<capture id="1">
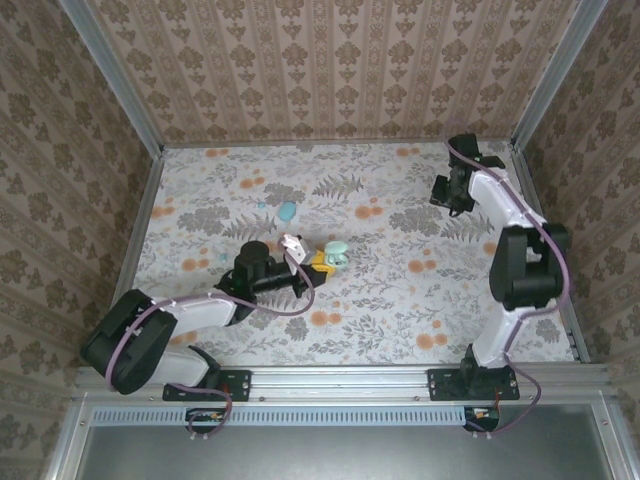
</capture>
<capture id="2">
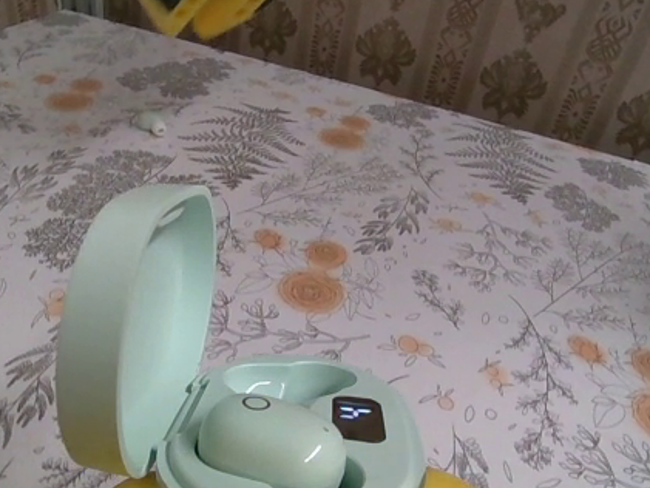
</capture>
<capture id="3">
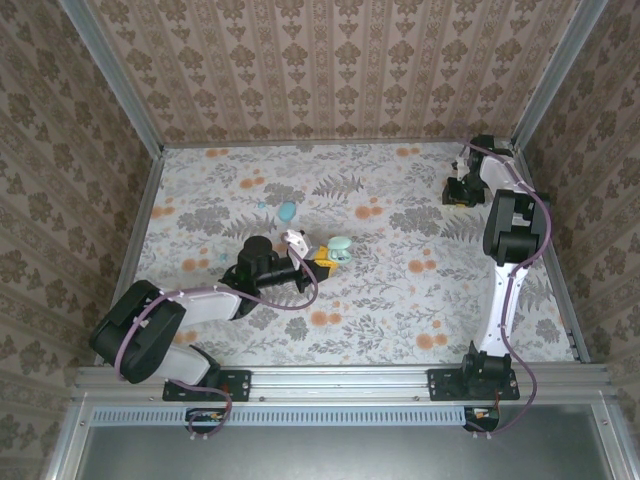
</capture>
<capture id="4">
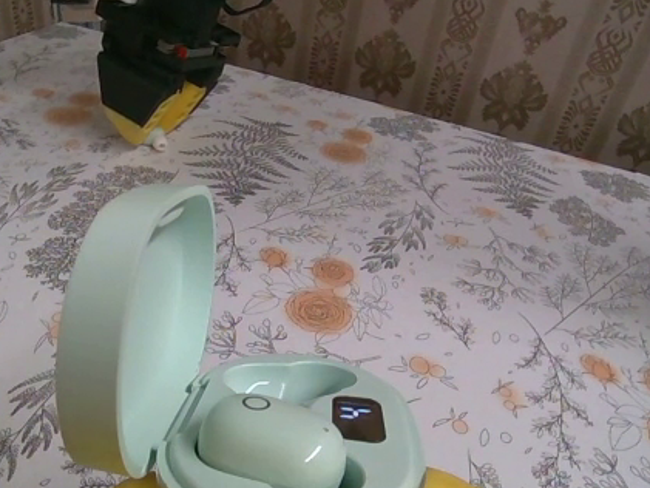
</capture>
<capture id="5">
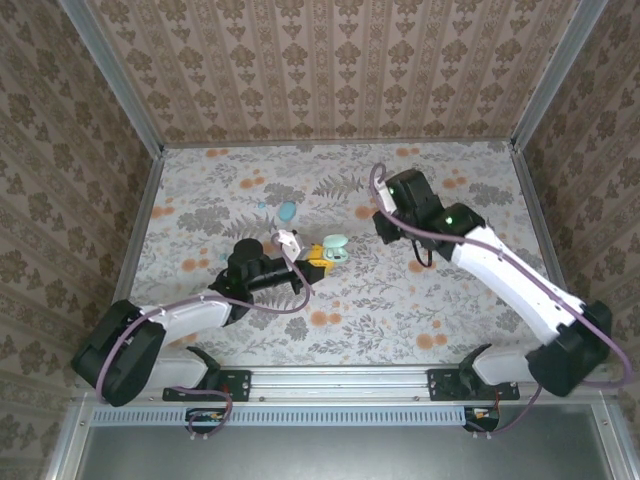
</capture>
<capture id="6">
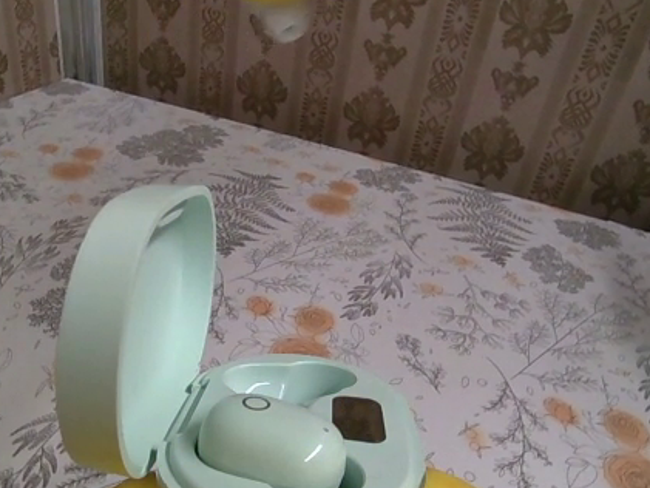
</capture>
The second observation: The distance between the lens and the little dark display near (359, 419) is 9.7 cm.
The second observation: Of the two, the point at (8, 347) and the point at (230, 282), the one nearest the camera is the point at (8, 347).
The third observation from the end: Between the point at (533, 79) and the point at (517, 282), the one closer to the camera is the point at (517, 282).
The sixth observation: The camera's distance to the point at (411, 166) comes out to 73.3 cm.
